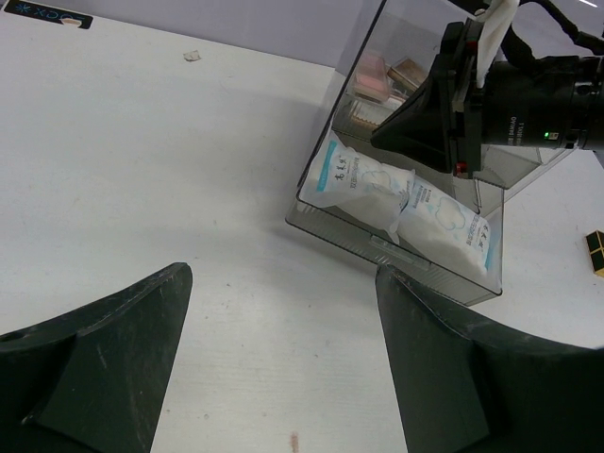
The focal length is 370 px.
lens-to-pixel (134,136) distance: 18.8 inches
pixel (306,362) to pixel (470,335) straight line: 13.3 inches
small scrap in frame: yes
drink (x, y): not in the image
